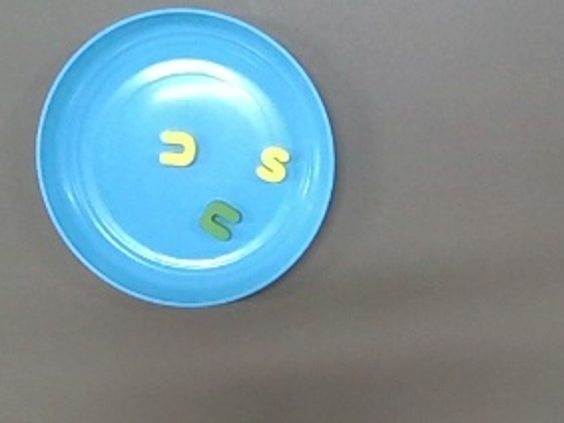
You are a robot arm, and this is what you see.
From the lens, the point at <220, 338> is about 55.6 centimetres away.
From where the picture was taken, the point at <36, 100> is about 53.9 centimetres away.
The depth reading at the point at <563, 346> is 54.4 centimetres.
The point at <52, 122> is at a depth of 52.2 centimetres.
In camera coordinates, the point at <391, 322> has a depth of 54.8 centimetres.
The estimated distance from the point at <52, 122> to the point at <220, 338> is 18.7 centimetres.
